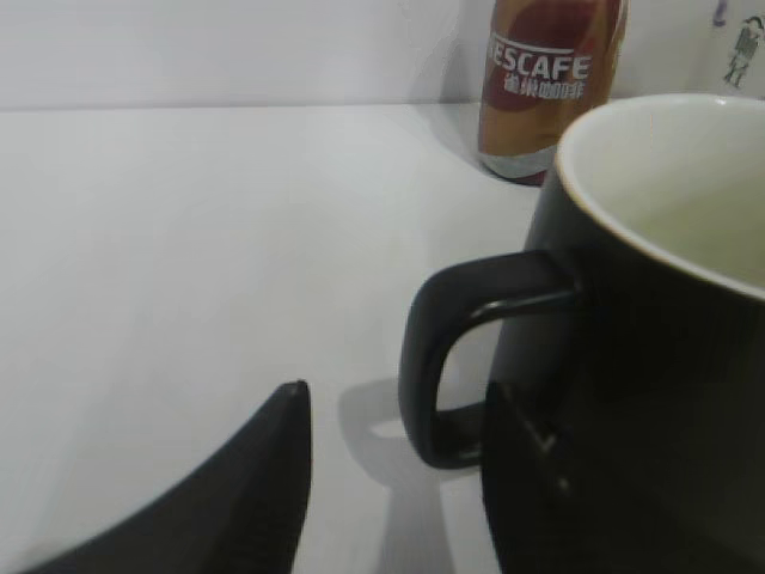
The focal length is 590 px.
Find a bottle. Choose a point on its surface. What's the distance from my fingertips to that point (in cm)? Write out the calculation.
Where the fingertips would meet: pixel (394, 421), depth ≈ 12.0 cm
Bottle: pixel (554, 48), depth ≈ 23.6 cm
Forward = object depth - fingertip depth = 23.6 - 12.0 = 11.6 cm
Right of the fingertips ≈ 6.6 cm
Down from the fingertips ≈ -11.9 cm
Total distance = √(forward² + right² + down²) = √(11.6² + 6.6² + (-11.9)²) = 17.9 cm
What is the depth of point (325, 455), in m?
0.160
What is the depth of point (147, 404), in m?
0.173
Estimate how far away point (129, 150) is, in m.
0.299
